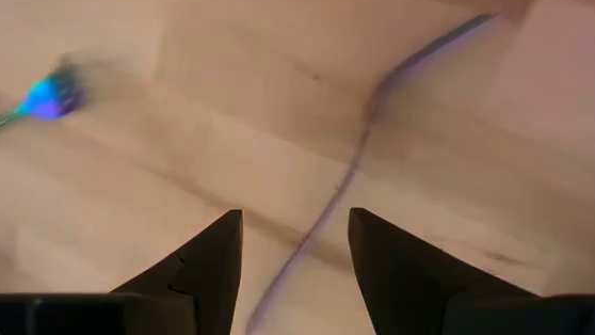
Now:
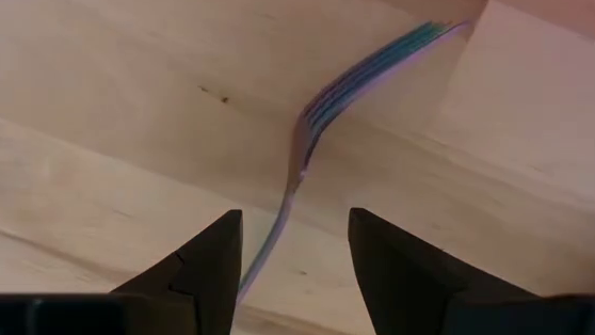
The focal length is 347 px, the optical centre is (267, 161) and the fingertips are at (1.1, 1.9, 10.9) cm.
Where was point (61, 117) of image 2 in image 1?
[207, 90]
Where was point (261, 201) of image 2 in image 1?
[337, 154]
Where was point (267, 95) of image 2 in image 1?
[347, 74]
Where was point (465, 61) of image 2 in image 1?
[514, 45]
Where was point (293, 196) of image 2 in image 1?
[363, 151]
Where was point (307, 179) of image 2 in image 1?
[373, 138]
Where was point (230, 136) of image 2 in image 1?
[318, 104]
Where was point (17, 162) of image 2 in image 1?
[176, 121]
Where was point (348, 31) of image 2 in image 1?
[411, 24]
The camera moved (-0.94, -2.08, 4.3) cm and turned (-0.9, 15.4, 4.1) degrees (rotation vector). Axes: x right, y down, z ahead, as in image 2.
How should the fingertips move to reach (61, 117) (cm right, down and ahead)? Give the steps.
In image 1: (207, 90)
Lens distortion: small
With the camera's turn undone = (207, 90) rotated by (0.9, -15.4, -4.1) degrees = (97, 86)
Disparity in x = 97 − 61 = 36 px
Pixels from centre = 97 − 267 = -170 px
Depth = (focal length × move right − pixels from centre × move ahead) / disparity = (347 × (-0.94) − (-170) × 4.3) / 36 = (-326.18 − (-731)) / 36 = 404.82 / 36 = 11.2 cm
Right of the camera = (x − centre x) × depth / focal length = (61 − 267) × 11.2 / 347 = -6.6 cm
Down from the camera = (y − centre y) × depth / focal length = (117 − 161) × 11.2 / 347 = -1.4 cm
From the fingertips = (right, down, depth) − fingertips = (-6.6, -1.4, 11.2) − (1.1, 1.9, 10.9) = (-7.7, -3.3, 0.3) cm
Between the fingers? no
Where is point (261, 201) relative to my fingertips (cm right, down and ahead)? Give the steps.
In image 1: (337, 154)
Lens distortion: small
With the camera's turn undone = (337, 154) rotated by (0.9, -15.4, -4.1) degrees = (242, 147)
Disparity in y = 147 − 201 = -54 px
Pixels from centre = 147 − 161 = -14 px
Depth = (focal length × move down − pixels from centre × move ahead) / disparity = (347 × (-2.08) − (-14) × 4.3) / (-54) = (-721.76 − (-60.2)) / (-54) = -661.56 / (-54) = 12.3 cm
Right of the camera = (x − centre x) × depth / focal length = (261 − 267) × 12.3 / 347 = -0.2 cm
Down from the camera = (y − centre y) × depth / focal length = (201 − 161) × 12.3 / 347 = 1.4 cm
From the fingertips = (right, down, depth) − fingertips = (-0.2, 1.4, 12.3) − (1.1, 1.9, 10.9) = (-1.3, -0.5, 1.4) cm
Between the fingers? maybe
